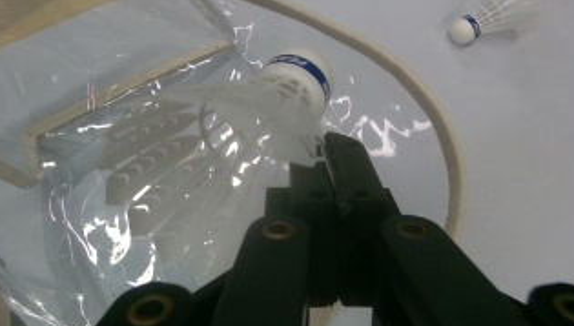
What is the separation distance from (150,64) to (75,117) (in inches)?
3.14

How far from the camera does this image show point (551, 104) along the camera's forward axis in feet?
1.375

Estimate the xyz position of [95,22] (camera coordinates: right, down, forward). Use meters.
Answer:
(-0.179, -0.131, 0.360)

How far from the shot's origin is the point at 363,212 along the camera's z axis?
0.083 m

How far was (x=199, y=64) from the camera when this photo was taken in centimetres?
36.6

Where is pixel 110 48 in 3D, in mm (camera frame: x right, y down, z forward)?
(-163, -106, 358)

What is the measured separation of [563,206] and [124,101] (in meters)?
0.440

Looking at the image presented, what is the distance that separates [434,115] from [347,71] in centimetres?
24.0

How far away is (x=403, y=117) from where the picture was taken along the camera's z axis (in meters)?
0.391

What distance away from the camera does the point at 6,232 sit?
0.324m

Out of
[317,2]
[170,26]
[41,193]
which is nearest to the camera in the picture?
[41,193]

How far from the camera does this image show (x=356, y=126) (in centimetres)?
38.3

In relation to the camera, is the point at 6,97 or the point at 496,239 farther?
the point at 496,239

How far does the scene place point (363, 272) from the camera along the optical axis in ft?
0.274

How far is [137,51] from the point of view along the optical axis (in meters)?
0.360

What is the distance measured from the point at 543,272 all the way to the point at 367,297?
0.388m

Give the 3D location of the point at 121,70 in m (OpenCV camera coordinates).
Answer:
(-0.152, -0.085, 0.355)

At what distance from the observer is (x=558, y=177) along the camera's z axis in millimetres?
405

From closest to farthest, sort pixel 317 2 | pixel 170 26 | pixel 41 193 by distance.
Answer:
pixel 41 193
pixel 170 26
pixel 317 2

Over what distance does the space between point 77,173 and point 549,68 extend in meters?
0.488

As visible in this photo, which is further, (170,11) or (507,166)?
(507,166)

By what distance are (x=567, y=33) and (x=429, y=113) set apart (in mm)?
396
